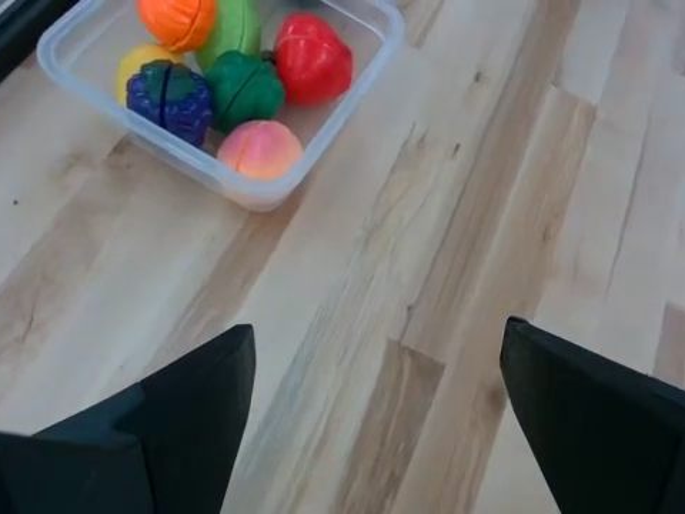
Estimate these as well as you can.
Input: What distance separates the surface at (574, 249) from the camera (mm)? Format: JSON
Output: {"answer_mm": 338}
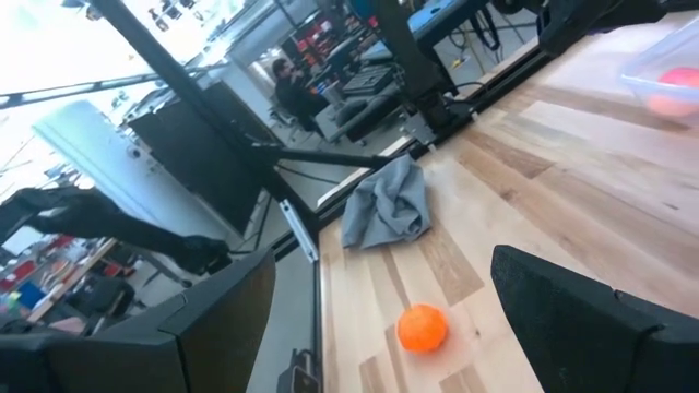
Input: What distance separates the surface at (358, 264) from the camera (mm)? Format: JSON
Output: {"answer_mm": 597}
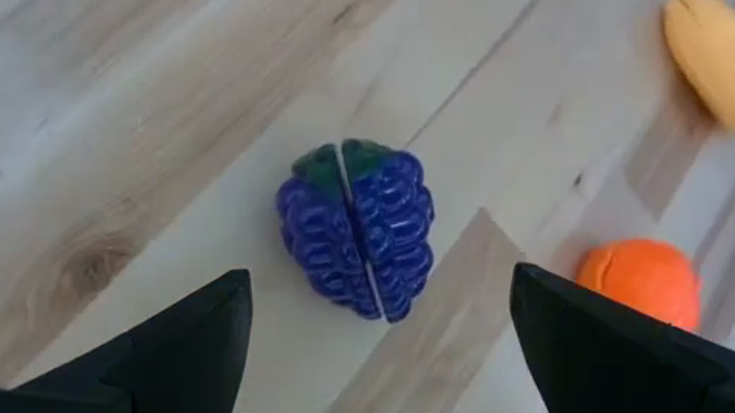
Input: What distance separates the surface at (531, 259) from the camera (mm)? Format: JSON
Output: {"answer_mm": 232}
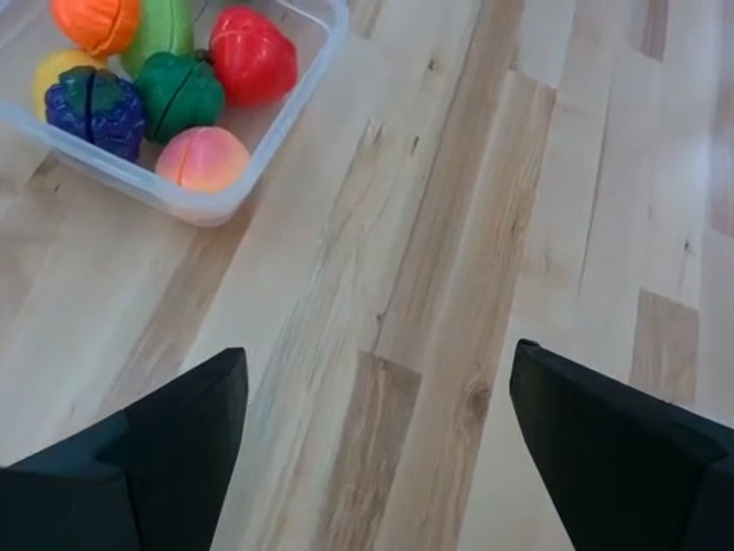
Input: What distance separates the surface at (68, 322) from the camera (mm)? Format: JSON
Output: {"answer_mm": 259}
